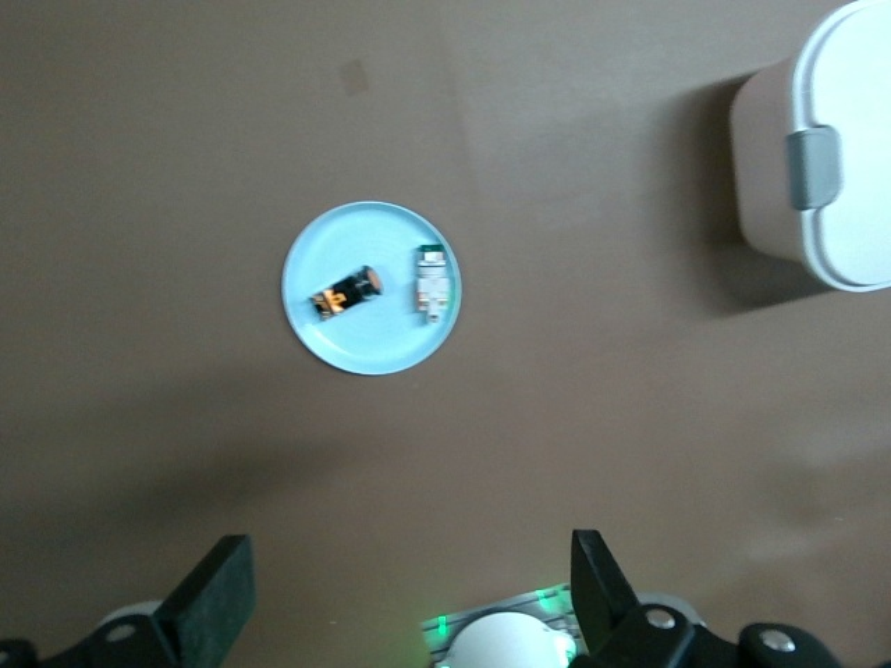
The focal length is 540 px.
### Which way along the image's horizontal axis does the small white-and-green component need to go to meet the large white box seen at <836, 153>? Reply with left or right.
right

### Using the light blue plate seen at <365, 356> as the origin, is the large white box seen at <836, 153> up or down along the image's vertical axis?
up

### To end up at the large white box seen at <836, 153>, should the light blue plate seen at <365, 356> be nudged left or right?
right

### Which side is the large white box seen at <836, 153> on compared to the orange switch in the image, right or left?
right

### Would the robot find the light blue plate seen at <365, 356> too wide for its fingers, which open to 0.1m? (yes/no)
yes

